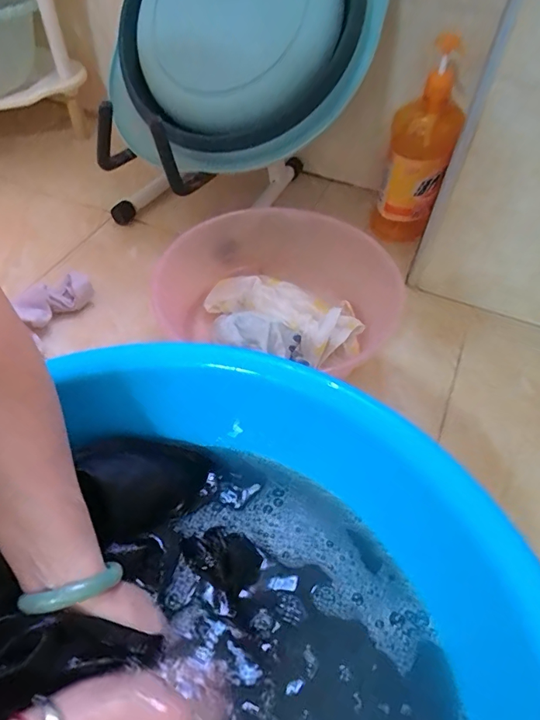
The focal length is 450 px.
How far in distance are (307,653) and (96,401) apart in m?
0.253

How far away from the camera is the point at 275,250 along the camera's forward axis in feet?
2.197

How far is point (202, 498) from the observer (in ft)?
1.273

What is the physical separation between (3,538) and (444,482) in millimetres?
294

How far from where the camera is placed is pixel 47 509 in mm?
287

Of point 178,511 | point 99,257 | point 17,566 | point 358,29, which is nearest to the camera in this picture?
point 17,566

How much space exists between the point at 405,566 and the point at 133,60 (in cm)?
68.6

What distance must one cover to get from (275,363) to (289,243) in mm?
331

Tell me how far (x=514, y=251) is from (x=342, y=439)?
1.300 ft

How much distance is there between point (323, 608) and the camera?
13.25 inches

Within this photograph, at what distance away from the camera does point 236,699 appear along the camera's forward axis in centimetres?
29.5

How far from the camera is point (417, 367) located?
573 millimetres

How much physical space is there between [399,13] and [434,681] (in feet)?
2.444

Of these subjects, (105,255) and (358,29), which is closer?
(358,29)

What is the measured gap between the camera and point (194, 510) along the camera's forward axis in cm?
38.3

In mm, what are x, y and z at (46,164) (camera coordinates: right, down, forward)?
(-434, -380, 875)

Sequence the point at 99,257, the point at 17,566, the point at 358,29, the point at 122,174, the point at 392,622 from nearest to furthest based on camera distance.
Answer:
the point at 17,566, the point at 392,622, the point at 358,29, the point at 99,257, the point at 122,174

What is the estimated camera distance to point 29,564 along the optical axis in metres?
0.293

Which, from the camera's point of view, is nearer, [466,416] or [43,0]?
[466,416]

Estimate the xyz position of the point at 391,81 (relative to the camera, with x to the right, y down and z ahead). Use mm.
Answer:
(174, -398, 647)

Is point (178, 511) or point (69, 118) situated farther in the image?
point (69, 118)

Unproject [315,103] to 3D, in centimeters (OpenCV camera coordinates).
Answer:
(5.9, -33.6, 59.2)

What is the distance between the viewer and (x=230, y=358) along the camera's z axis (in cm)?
37.0
